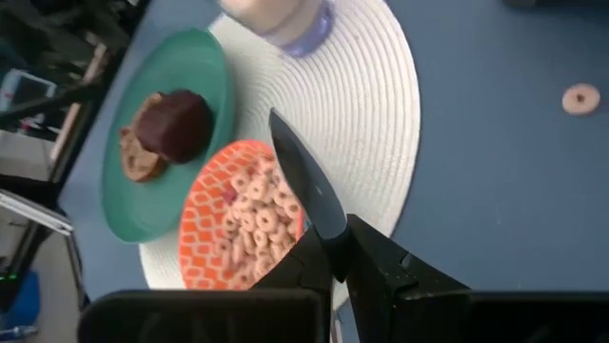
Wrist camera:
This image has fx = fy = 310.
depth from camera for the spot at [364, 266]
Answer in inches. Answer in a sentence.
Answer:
The range from the camera to the spot at [364, 266] is 2.9 inches.
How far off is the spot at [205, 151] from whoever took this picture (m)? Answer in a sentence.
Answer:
Relative to the camera, the spot at [205, 151] sits at a depth of 0.313 metres.
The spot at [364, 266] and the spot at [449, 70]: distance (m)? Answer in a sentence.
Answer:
As the crow flies, the spot at [364, 266] to the spot at [449, 70] is 0.178 metres.
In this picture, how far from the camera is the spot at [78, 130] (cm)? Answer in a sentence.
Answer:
Seen from the camera, the spot at [78, 130] lies at a depth of 58.2 centimetres.
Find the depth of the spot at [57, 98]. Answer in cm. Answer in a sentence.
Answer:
The spot at [57, 98] appears at a camera distance of 53.9 centimetres.
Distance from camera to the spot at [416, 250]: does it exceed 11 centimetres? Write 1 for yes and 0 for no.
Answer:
1
